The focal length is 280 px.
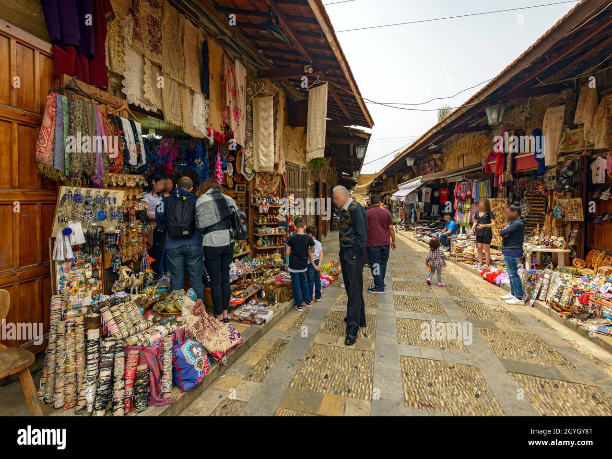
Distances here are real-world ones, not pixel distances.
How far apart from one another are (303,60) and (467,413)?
614 cm

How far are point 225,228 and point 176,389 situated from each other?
1878 mm

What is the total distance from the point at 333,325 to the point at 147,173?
146 inches

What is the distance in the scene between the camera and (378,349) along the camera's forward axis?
3568mm

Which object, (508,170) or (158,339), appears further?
(508,170)

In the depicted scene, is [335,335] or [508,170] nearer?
[335,335]

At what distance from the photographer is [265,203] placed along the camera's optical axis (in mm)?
6329

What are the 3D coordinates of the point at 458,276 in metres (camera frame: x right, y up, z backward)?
(3.96, -1.21, -7.40)

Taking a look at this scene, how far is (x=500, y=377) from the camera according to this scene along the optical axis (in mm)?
2972

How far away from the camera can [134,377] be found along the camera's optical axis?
2313mm

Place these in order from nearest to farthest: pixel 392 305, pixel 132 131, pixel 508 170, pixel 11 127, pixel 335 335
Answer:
pixel 11 127 < pixel 132 131 < pixel 335 335 < pixel 392 305 < pixel 508 170

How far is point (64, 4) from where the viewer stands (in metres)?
2.67

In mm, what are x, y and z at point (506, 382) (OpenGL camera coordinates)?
(2036, -1548, -2898)

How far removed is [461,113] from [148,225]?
8.41 meters

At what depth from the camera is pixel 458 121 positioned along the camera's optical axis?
8.85 metres

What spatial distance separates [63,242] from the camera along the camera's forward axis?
8.87ft

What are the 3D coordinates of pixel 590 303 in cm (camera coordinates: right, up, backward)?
(449, -118, -452)

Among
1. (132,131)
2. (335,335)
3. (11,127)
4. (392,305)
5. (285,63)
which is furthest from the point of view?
(285,63)

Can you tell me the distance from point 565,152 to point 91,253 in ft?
30.1

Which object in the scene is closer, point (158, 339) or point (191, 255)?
point (158, 339)

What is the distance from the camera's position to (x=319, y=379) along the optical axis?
2.94 metres

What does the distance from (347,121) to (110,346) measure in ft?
29.3

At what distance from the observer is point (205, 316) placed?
3.19m
